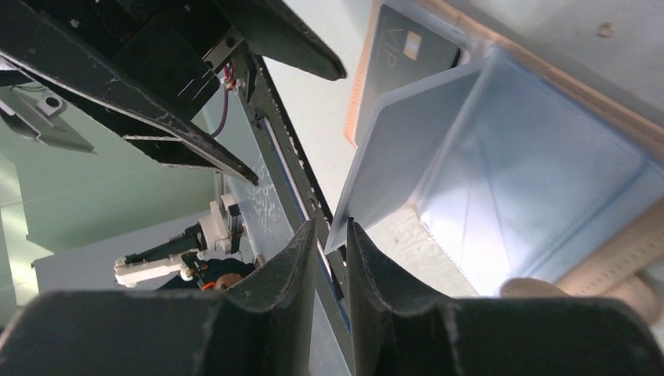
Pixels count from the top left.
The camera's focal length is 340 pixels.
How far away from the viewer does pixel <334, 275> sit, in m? 0.357 metres.
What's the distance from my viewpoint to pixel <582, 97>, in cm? 10.4 centimetres.
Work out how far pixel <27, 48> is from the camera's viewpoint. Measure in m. 0.123 metres.
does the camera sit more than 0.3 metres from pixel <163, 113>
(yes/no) No.
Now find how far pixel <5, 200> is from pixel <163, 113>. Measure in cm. 180.3 centimetres.
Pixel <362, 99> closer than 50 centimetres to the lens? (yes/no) Yes.
